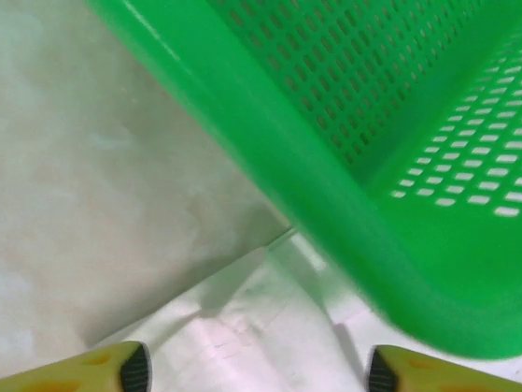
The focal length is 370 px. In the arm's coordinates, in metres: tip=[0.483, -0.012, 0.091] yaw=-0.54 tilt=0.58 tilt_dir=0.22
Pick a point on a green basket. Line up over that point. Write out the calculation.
Green basket: at (397, 122)
Going straight down, the gripper lands at: (186, 295)
Offset right in the picture ≈ 0.106 m
Offset up in the picture ≈ 0.081 m
Picture right, in the arm's axes = (cos(yaw), sin(yaw)) = (cos(-0.54), sin(-0.54)) = (0.858, -0.514)
Picture up, in the arm's axes = (-sin(yaw), cos(yaw)) = (0.514, 0.858)
Move = offset right · picture right + offset up · picture up = 0.106 · (0.858, -0.514) + 0.081 · (0.514, 0.858) = (0.133, 0.015) m
Goal = tip + move = (0.483, -0.012) + (0.133, 0.015) = (0.616, 0.003) m
Length of the move = √(0.133² + 0.015²) = 0.134 m
Lined up to begin with (within 0.02 m)? 0.134 ≥ 0.02, so no
